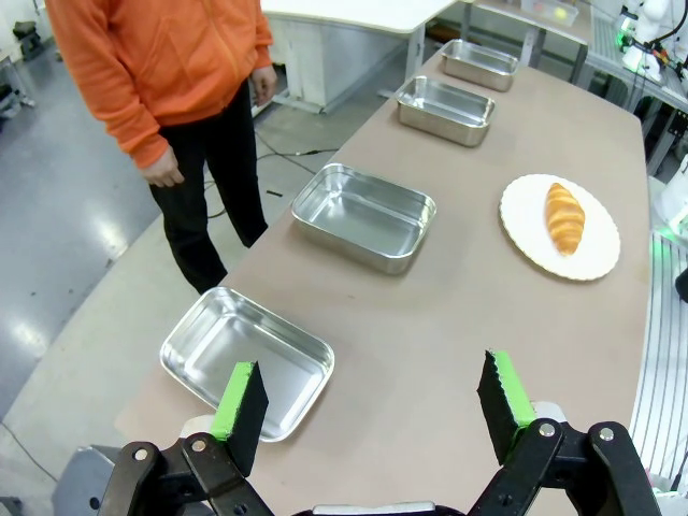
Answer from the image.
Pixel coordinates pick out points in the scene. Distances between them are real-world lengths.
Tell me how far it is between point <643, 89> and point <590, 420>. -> 1.407 m
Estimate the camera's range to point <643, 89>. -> 1.087 m
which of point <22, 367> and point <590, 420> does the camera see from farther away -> Point <22, 367>
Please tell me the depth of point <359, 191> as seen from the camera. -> 0.590 m
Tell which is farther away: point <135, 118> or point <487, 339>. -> Point <135, 118>
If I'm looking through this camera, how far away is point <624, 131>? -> 0.759 m
